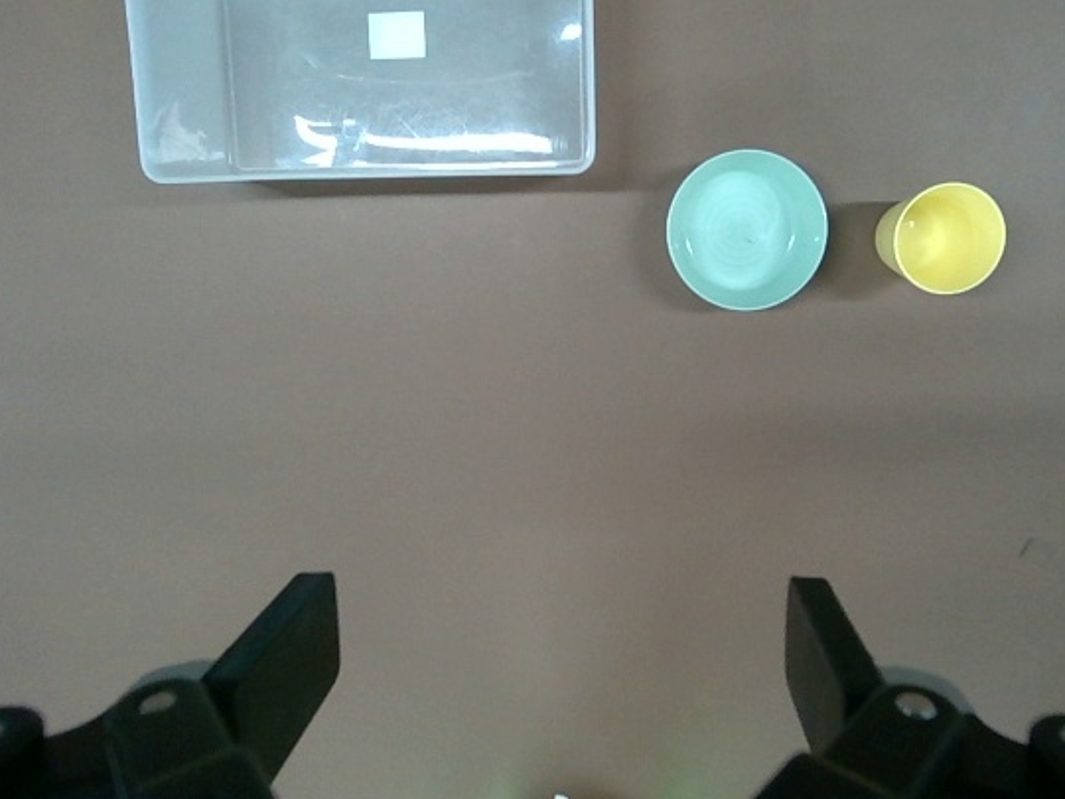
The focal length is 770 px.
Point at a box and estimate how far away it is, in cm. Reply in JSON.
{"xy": [348, 14], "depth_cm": 60.6}
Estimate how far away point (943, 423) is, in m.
0.625
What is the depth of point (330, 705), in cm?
69.0
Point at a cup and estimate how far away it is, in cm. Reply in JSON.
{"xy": [943, 237], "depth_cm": 57.6}
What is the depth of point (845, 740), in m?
0.097
